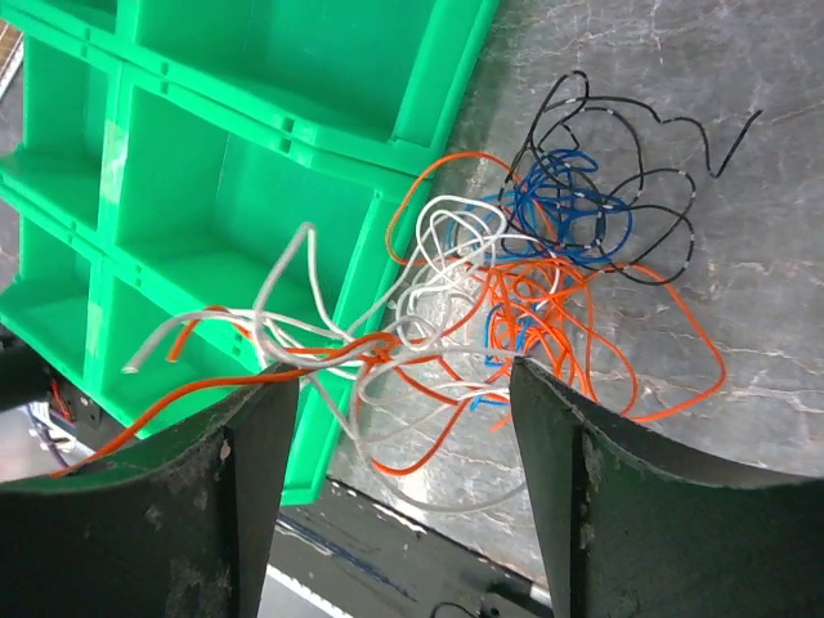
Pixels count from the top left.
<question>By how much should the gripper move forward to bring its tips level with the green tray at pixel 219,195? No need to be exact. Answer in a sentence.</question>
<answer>The along-axis distance from the fingertips to the green tray at pixel 219,195 works out to 22 centimeters.</answer>
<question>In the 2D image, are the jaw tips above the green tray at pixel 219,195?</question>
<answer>No.</answer>
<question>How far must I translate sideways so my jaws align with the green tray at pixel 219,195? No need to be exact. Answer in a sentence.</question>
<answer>For the fingers to line up with the green tray at pixel 219,195, the hand should shift 14 centimeters to the left.</answer>
